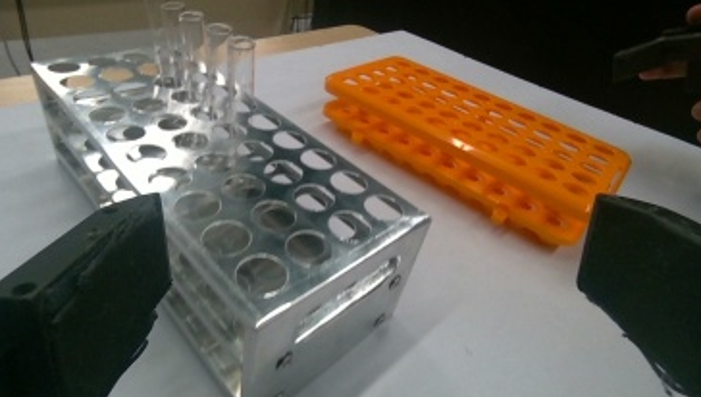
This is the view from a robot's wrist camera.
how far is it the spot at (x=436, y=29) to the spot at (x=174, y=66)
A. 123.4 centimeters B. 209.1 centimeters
A
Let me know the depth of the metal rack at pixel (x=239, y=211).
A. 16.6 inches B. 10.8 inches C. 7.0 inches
C
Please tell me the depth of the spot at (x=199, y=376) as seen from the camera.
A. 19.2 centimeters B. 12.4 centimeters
A
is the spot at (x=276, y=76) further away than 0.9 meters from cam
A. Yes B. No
B
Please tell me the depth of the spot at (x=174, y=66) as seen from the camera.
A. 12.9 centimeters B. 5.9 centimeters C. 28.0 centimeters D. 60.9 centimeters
C
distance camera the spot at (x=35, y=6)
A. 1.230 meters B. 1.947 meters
A
